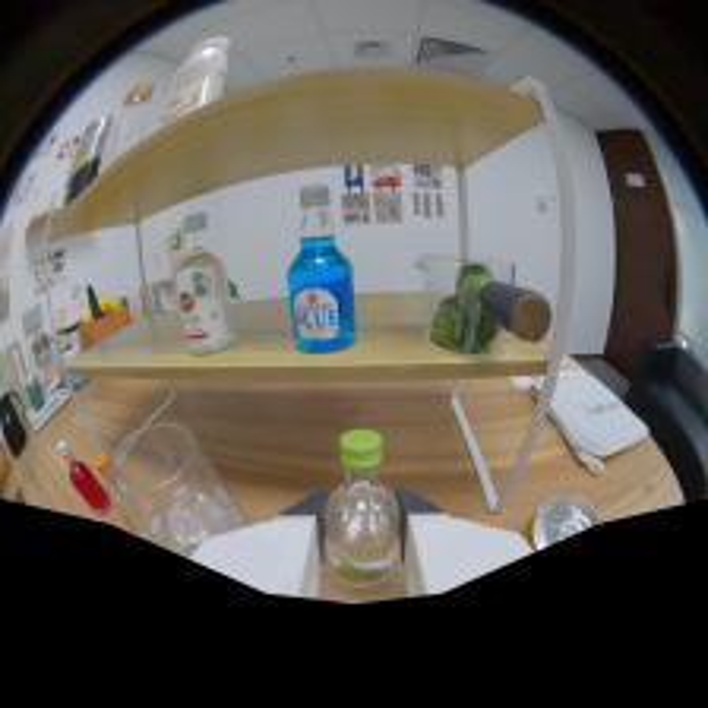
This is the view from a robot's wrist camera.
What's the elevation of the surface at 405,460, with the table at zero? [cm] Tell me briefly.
Its height is 0.0 cm.
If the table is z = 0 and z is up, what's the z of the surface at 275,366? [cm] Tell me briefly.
Its height is 15.9 cm.
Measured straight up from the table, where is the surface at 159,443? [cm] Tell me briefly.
It's 12.5 cm up.
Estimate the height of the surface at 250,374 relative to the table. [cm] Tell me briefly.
It's 15.4 cm up.
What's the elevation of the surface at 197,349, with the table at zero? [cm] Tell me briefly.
Its height is 16.5 cm.
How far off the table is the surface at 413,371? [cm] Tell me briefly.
Its height is 15.5 cm.
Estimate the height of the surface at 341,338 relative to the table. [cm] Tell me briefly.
Its height is 16.7 cm.
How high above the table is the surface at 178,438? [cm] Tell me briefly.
It's 12.8 cm up.
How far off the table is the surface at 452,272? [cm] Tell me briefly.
Its height is 20.6 cm.
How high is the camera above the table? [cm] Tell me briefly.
It's 22.4 cm up.
